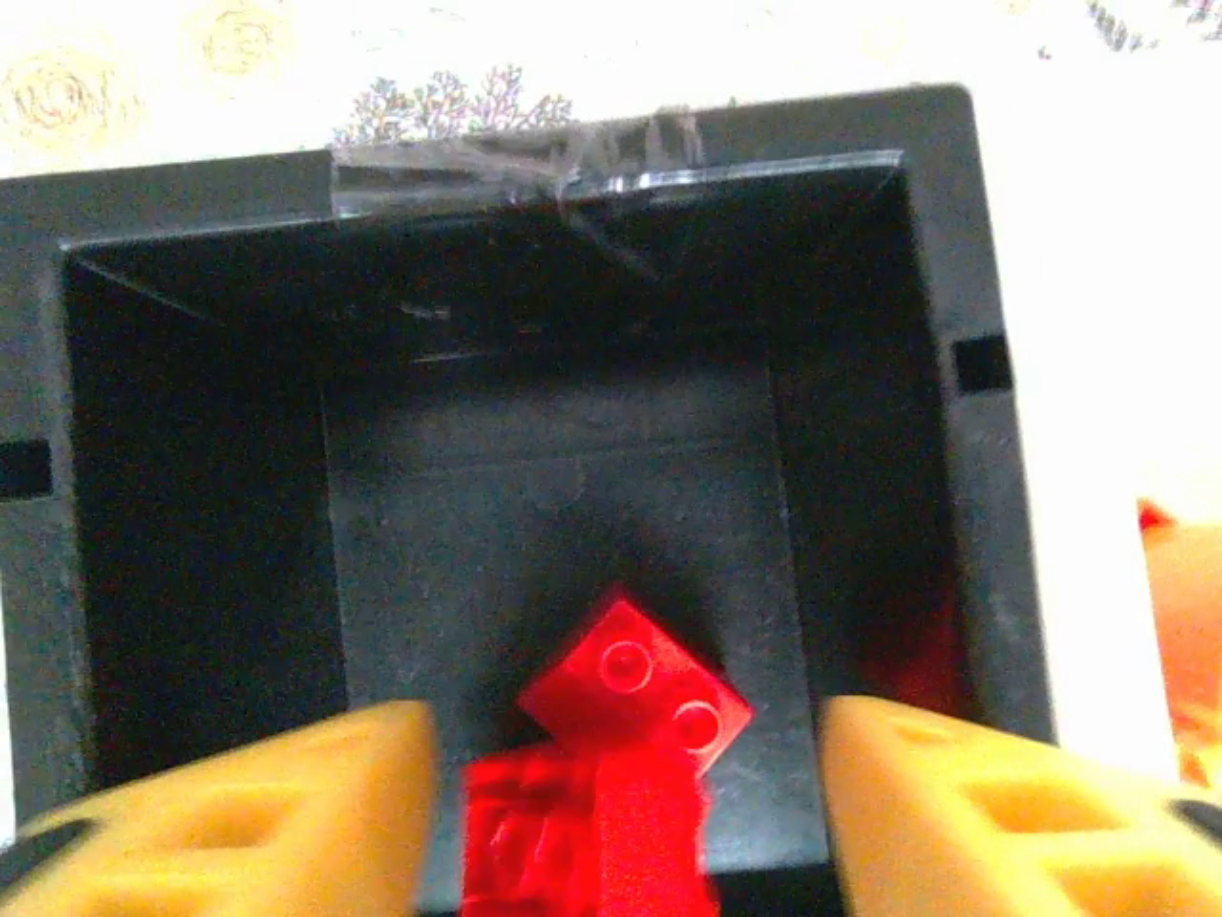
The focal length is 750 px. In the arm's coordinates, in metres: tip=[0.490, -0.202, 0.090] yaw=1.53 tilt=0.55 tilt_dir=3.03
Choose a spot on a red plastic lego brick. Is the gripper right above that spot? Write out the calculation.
Red plastic lego brick: at (631, 686)
Spot straight below the gripper: (622, 680)
Gap right in the picture ≈ 0.001 m
Gap up in the picture ≈ -0.001 m
Picture right, in the arm's axes = (cos(yaw), sin(yaw)) = (cos(1.53), sin(1.53)) = (0.041, 0.999)
Picture up, in the arm's axes = (-sin(yaw), cos(yaw)) = (-0.999, 0.041)
Move = gap right × picture right + gap up × picture up = 0.001 × (0.041, 0.999) + (-0.001) × (-0.999, 0.041) = (0.001, 0.001) m
New position = tip + move = (0.490, -0.202) + (0.001, 0.001) = (0.491, -0.201) m
Length of the move = √(0.001² + 0.001²) = 0.001 m
Lined up (within 0.02 m)? 0.001 < 0.02, so yes
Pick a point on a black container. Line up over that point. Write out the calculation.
Black container: at (329, 463)
Spot straight below the gripper: (622, 680)
Gap right in the picture ≈ -0.062 m
Gap up in the picture ≈ 0.042 m
Picture right, in the arm's axes = (cos(yaw), sin(yaw)) = (cos(1.53), sin(1.53)) = (0.041, 0.999)
Picture up, in the arm's axes = (-sin(yaw), cos(yaw)) = (-0.999, 0.041)
Move = gap right × picture right + gap up × picture up = -0.062 × (0.041, 0.999) + 0.042 × (-0.999, 0.041) = (-0.045, -0.060) m
New position = tip + move = (0.490, -0.202) + (-0.045, -0.060) = (0.445, -0.262) m
Length of the move = √((-0.045)² + (-0.060)²) = 0.075 m
Already lined up (within 0.02 m)? 0.075 ≥ 0.02, so no
